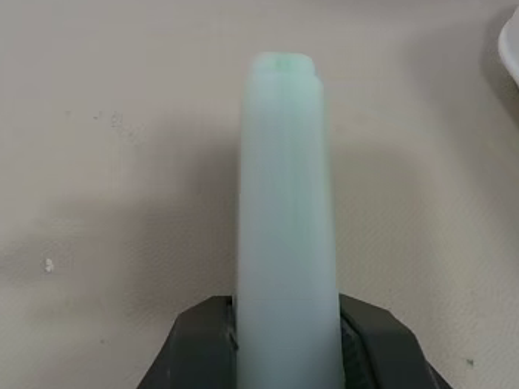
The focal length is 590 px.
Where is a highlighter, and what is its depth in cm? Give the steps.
Pixel: (286, 280)
Edge pixels: (237, 336), (340, 336)
Size in the image = 340 − 237 = 103 px
True size ≈ 1.5 cm
Depth = focal length × true size / size in the image = 590 × 1.5 / 103 = 8.6 cm
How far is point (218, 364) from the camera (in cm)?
7.2
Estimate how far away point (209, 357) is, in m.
0.074
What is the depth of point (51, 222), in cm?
12.1
